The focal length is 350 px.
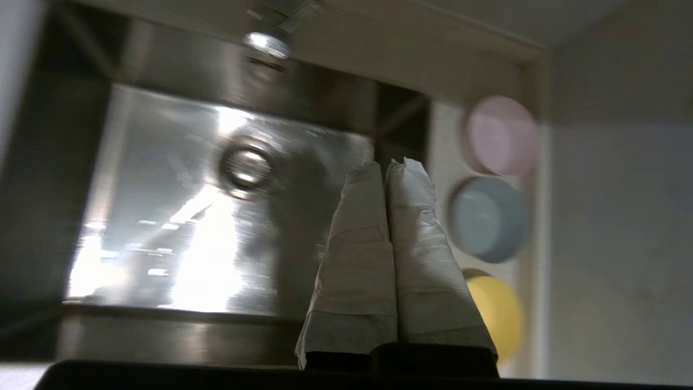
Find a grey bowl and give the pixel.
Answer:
(489, 219)

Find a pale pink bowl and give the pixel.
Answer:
[501,134]

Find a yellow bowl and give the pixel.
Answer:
[498,315]

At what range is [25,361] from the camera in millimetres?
360
